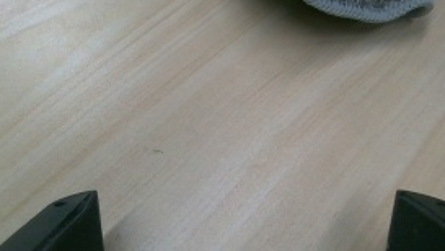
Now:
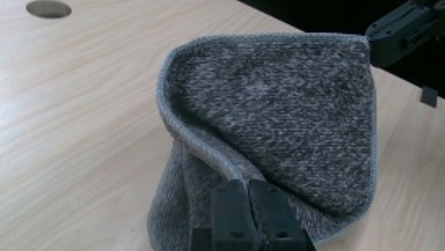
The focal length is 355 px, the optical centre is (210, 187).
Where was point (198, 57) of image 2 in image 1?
out of view
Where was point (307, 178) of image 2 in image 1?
out of view
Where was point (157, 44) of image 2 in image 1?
out of view
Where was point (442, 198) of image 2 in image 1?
out of view
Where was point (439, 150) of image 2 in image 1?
out of view
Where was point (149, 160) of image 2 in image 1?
out of view
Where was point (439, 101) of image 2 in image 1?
out of view
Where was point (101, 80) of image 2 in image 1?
out of view
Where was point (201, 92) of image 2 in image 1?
out of view
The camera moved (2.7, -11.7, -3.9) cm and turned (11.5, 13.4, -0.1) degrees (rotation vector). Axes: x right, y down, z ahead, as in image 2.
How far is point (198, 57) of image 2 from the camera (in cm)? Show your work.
In image 1: out of view, so can't triangulate
Estimated depth ≈ 20.8 cm
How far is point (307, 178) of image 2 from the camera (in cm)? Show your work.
In image 1: out of view, so can't triangulate
Estimated depth ≈ 22.6 cm
